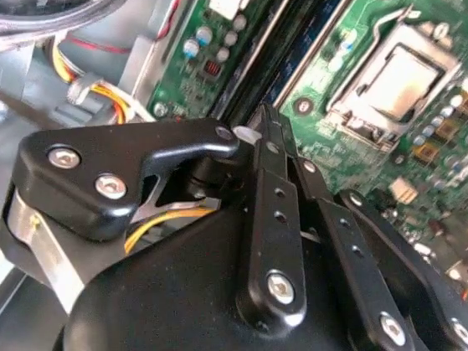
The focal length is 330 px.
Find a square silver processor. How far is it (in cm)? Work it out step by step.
Position in the image: (410, 68)
Edges: (355, 135), (432, 41)
Size in the image = √((432 − 355)² + (135 − 41)²) = 122 px
Real size ≈ 6.5 cm
Depth = focal length × real size / size in the image = 330 × 6.5 / 122 = 17.6 cm
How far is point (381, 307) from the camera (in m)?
0.071
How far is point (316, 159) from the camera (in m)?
0.216
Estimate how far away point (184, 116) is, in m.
0.201
